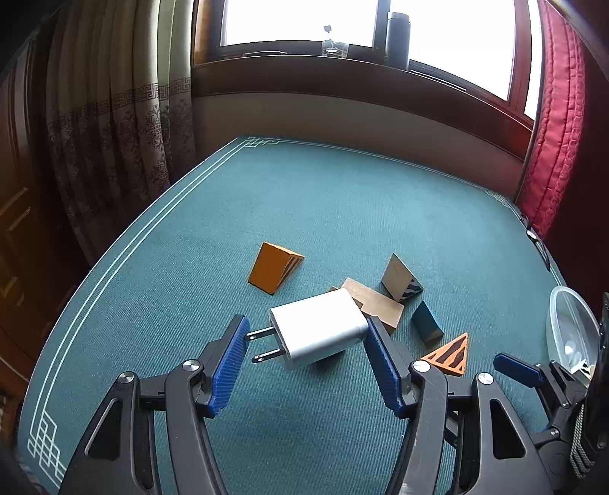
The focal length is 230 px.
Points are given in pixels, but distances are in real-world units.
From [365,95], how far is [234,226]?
49.0 cm

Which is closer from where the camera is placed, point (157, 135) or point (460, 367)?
point (460, 367)

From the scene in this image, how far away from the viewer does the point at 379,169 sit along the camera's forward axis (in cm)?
44.4

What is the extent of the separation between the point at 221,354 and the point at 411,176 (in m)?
0.490

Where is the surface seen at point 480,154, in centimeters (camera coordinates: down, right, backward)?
(-29.5, 50.1, -47.8)

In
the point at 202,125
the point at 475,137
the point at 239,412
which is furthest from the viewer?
the point at 202,125

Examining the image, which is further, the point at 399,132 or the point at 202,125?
the point at 202,125

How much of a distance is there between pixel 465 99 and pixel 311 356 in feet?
2.285

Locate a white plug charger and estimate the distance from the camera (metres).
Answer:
[318,328], 0.106 metres

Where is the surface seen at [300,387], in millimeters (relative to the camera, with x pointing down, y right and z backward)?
(95, -3, -152)

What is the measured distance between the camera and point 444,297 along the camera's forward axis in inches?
8.70

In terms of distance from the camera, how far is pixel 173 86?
47.8cm

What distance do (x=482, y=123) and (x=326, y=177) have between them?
1.672 ft

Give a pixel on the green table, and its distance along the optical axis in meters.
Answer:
(343, 198), 0.343 meters

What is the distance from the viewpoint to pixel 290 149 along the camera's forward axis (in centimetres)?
47.8

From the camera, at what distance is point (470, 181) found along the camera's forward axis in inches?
19.71

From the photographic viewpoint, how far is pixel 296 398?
14.6cm

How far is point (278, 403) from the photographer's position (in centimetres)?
14.1

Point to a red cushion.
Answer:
(552, 114)

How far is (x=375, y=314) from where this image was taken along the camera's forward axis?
0.187 m
